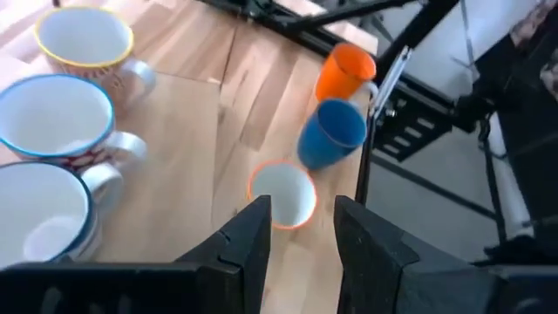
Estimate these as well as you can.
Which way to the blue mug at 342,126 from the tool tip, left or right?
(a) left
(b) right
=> b
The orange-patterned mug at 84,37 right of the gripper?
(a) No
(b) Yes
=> a
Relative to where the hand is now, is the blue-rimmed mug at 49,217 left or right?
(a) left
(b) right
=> a
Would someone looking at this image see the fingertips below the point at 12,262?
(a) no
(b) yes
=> a
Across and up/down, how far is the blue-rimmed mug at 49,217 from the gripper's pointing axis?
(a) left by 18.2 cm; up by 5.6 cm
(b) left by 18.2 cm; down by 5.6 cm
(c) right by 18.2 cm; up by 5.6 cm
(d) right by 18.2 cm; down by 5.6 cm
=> b
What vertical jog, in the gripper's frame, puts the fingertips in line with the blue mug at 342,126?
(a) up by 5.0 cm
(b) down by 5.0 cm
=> b
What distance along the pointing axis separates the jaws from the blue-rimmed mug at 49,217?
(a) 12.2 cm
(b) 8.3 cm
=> b
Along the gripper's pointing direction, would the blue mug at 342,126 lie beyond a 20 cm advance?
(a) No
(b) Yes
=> b
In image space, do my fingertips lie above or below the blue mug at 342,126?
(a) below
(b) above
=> a
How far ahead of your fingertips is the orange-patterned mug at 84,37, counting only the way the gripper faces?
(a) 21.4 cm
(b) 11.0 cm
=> a
